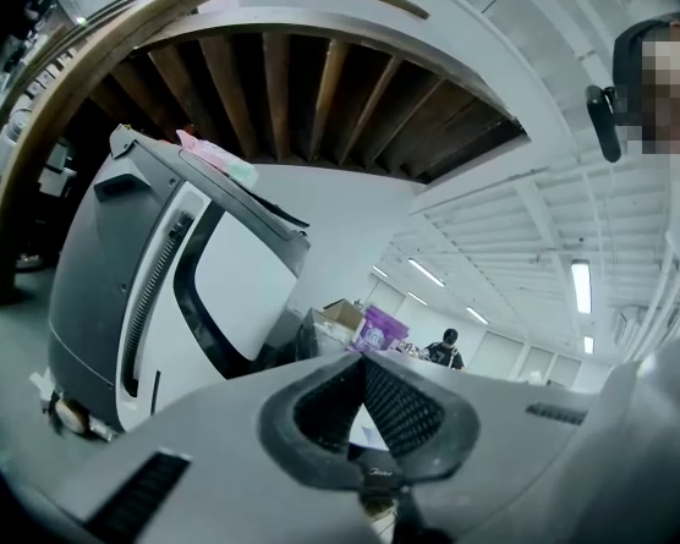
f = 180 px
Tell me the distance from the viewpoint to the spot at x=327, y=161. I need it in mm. The range from the camera to the spot at x=327, y=161 is 1579 millimeters.
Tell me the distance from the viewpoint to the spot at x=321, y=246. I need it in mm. The range from the camera to the spot at x=321, y=246 is 1709 millimeters.
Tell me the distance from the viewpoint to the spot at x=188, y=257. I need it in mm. The range from the camera to the spot at x=188, y=257 is 338 millimeters.
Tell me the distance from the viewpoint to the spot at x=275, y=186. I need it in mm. The range from the camera to the spot at x=275, y=186 is 1536 millimeters.
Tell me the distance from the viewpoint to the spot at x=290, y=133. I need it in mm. The range from the camera to the spot at x=290, y=133 is 1243 millimeters.
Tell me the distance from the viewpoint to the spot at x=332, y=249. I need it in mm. The range from the camera to the spot at x=332, y=249 is 1738 millimeters.
